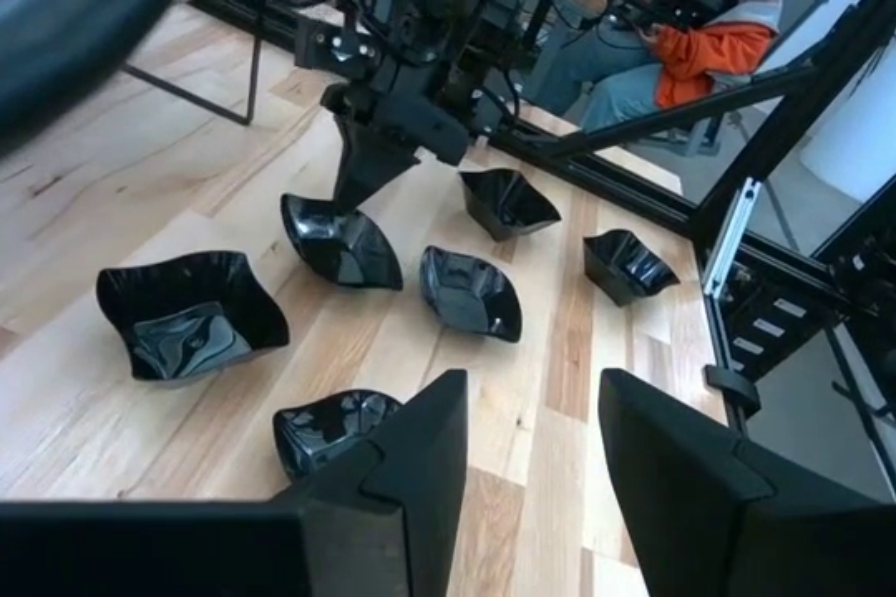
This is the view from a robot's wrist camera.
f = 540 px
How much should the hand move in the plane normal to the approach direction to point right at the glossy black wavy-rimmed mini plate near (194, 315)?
20 centimetres left / 7 centimetres down
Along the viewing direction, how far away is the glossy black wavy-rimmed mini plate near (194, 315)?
35 centimetres
